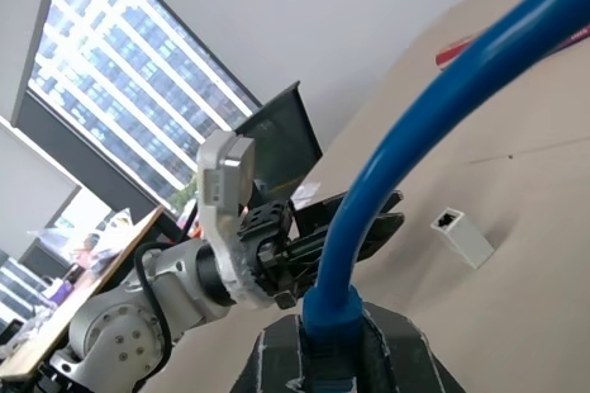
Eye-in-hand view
**Question:** Judging by the image, how wide do you think the tiny white plastic cube coupler at [466, 240] is?
**Answer:** 0.7 in

**Question:** What would the tiny white plastic cube coupler at [466, 240] measure tip to tip?
**Answer:** 1.5 in

**Question:** Depth reading at the tiny white plastic cube coupler at [466, 240]?
**Answer:** 11.6 in

